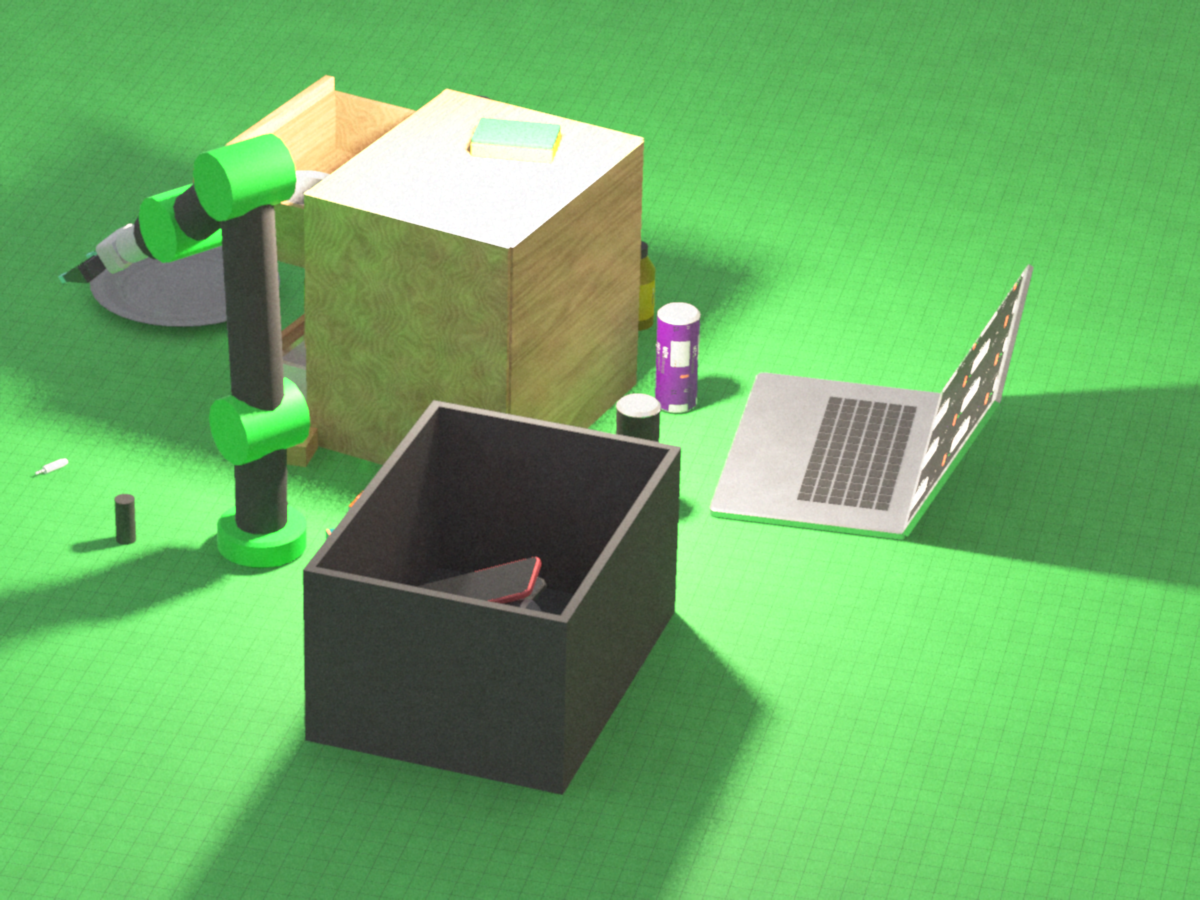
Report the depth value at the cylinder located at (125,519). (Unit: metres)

4.91

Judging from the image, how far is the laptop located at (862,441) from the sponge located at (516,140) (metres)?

0.57

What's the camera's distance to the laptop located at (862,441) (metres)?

5.16

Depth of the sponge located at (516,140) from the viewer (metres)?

5.06

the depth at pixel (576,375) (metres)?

5.12

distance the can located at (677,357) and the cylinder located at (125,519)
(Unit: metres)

0.74

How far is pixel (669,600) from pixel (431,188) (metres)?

0.60

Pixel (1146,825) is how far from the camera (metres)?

4.47

